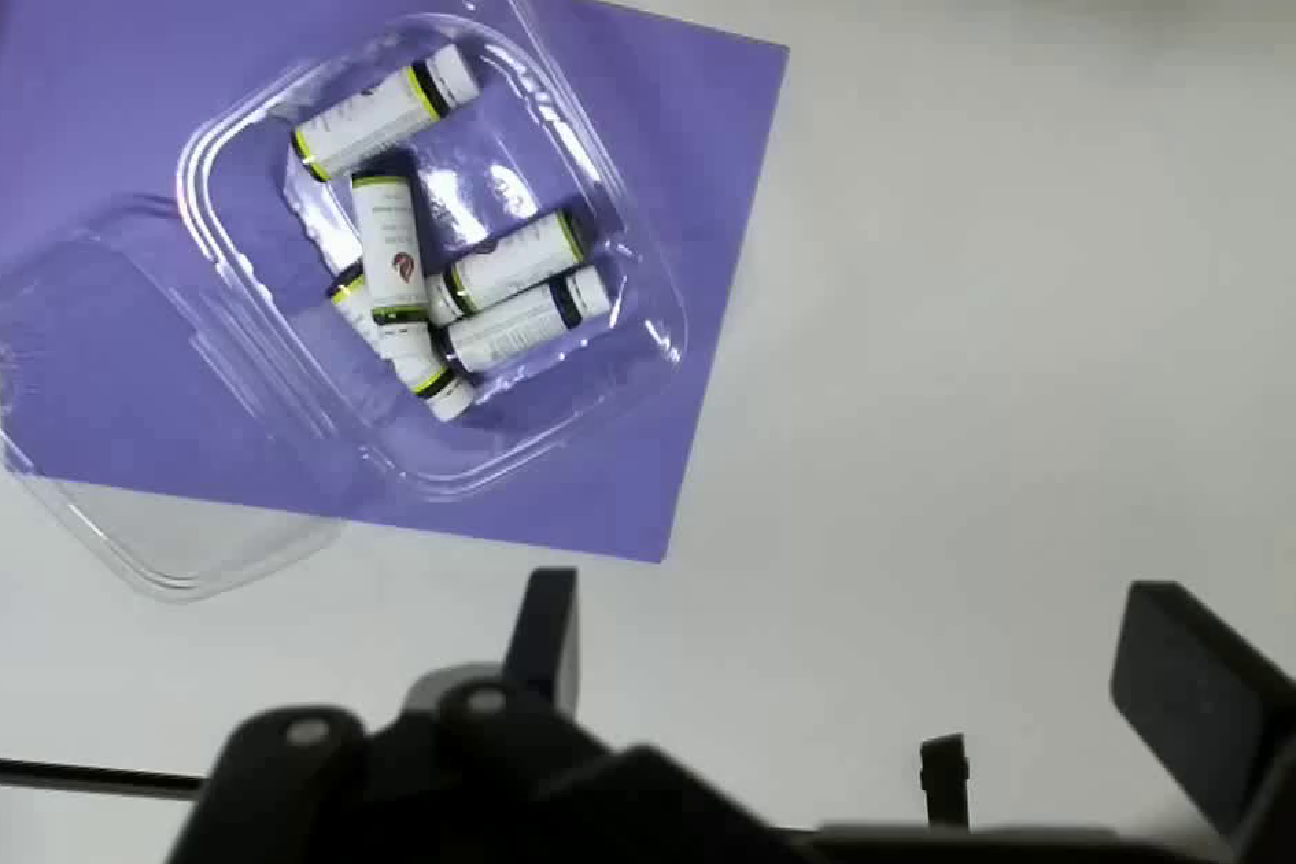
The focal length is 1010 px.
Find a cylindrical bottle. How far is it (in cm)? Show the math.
Pixel: (381, 114)
Endpoints: (299, 160), (470, 69)
Size in pixels = √((470 − 299)² + (160 − 69)²) = 194 px
Physical size ≈ 7.9 cm
Depth = focal length × physical size / size in pixels = 1010 × 7.9 / 194 = 41.1 cm
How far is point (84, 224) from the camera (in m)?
0.436
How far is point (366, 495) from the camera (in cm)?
50.7
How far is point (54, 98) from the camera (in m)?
0.413
